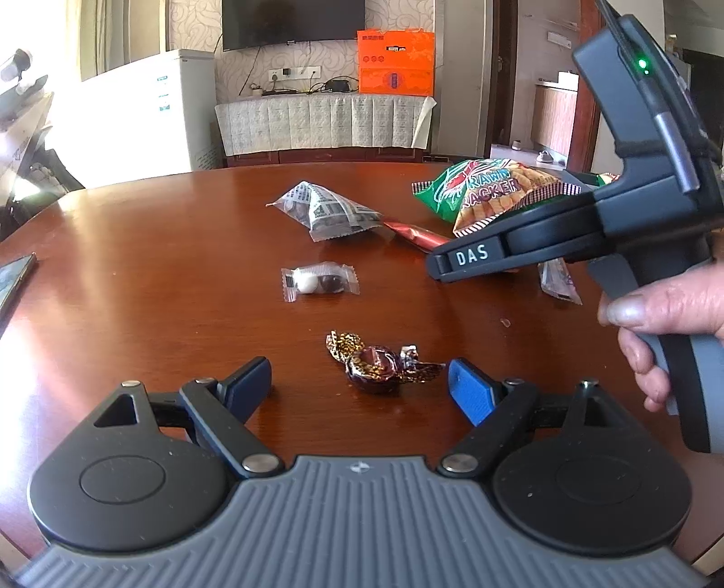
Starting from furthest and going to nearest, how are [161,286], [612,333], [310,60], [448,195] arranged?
[310,60] > [448,195] > [161,286] > [612,333]

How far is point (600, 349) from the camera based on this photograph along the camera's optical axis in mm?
171

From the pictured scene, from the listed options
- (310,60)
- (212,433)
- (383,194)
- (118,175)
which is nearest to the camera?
(212,433)

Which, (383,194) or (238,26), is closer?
(383,194)

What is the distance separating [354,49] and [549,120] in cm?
222.8

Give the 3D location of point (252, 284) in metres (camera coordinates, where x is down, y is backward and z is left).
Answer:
(0.001, -0.232, 0.078)

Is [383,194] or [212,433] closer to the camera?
[212,433]

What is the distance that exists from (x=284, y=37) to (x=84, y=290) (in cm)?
218.6

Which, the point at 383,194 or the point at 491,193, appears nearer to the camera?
the point at 491,193

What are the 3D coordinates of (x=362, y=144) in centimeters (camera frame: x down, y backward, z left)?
(-79.5, -182.1, -0.7)

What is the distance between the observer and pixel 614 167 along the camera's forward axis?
2.189m

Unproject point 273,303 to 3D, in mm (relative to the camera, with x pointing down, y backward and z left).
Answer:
(14, -214, 57)

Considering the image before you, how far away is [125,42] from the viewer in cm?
154.0

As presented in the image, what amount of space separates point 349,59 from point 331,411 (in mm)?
2317

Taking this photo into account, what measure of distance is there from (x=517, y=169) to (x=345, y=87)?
82.63 inches

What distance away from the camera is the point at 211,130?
1.851m

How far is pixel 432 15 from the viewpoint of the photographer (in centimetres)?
166.8

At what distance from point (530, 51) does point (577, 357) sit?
3.985 m

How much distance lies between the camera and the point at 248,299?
0.713 feet

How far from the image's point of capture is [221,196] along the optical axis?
39.9 centimetres

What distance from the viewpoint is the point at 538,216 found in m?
0.119

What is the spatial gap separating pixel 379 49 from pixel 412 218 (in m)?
1.660

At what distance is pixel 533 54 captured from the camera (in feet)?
8.806
